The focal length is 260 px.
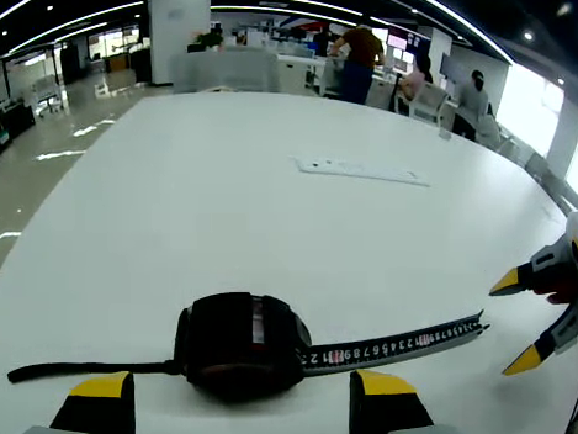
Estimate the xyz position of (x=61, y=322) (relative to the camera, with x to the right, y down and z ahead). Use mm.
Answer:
(-218, 96, 166)

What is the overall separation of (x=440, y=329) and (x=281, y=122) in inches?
22.15

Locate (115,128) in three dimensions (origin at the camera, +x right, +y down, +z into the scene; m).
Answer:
(-0.427, -0.240, 0.533)

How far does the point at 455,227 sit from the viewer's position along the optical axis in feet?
1.303

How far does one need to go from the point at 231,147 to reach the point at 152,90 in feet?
15.774

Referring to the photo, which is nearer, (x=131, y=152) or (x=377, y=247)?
(x=377, y=247)

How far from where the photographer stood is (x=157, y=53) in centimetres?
418.0

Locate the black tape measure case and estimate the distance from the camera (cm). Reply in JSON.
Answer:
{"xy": [242, 343], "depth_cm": 12.1}

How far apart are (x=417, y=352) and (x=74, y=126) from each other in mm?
4277

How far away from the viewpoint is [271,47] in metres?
4.720

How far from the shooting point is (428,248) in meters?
0.337

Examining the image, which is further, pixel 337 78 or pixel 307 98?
pixel 337 78

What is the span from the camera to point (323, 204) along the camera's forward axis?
371 mm

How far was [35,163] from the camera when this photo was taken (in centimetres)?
188.5

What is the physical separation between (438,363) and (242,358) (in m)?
0.208

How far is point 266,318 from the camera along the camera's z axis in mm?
136

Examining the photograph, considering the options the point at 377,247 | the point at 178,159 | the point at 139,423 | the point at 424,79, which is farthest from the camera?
the point at 424,79

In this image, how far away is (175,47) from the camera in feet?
13.789
